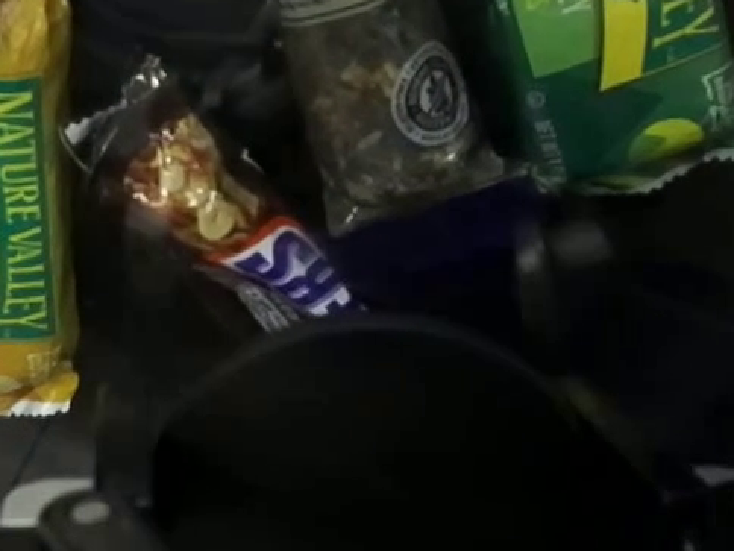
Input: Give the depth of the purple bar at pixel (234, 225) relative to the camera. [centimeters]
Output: It's roughly 23.1 cm from the lens.
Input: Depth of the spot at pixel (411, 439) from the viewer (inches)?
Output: Maybe 5.9 in.
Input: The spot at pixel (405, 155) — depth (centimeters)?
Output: 23.7 cm.
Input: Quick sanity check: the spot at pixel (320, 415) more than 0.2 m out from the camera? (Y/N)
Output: N
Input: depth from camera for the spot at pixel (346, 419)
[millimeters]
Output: Approximately 149 mm.
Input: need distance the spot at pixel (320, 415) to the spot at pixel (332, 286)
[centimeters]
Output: About 9.7 cm apart.
